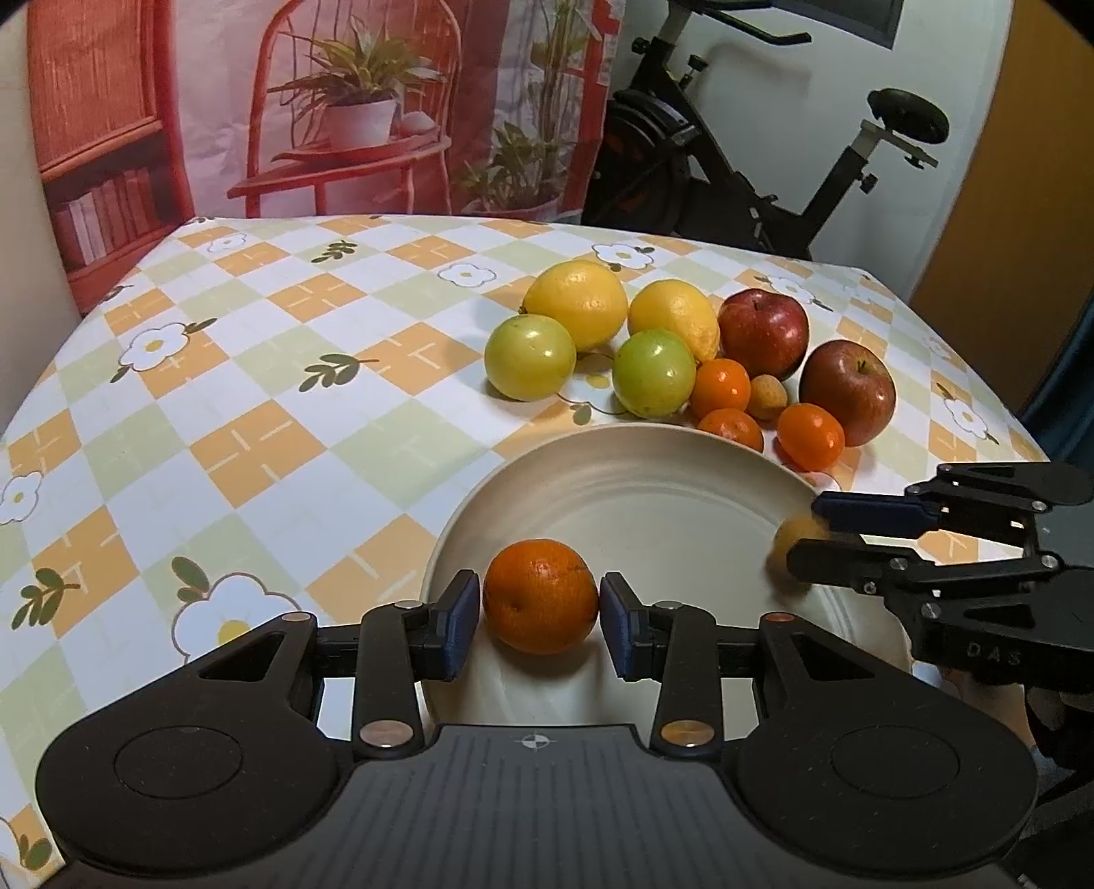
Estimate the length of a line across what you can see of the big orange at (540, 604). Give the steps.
True size ≈ 3.7 cm
Endpoints: (540, 539), (540, 654)
Size in pixels = 654 - 539 = 115 px
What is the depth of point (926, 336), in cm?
45.8
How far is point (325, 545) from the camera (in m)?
0.198
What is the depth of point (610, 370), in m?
0.305
